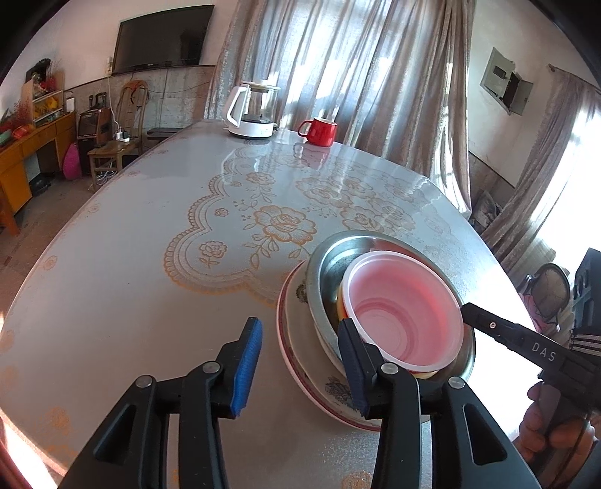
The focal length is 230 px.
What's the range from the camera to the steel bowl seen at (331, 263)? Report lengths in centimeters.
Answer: 18.7 centimeters
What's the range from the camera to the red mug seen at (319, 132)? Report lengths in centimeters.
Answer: 64.0 centimeters
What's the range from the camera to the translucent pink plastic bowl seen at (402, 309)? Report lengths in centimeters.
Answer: 20.7 centimeters
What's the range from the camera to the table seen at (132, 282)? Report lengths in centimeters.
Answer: 19.2 centimeters
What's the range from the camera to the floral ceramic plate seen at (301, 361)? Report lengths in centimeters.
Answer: 14.1 centimeters
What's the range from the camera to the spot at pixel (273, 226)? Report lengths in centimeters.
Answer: 31.4 centimeters
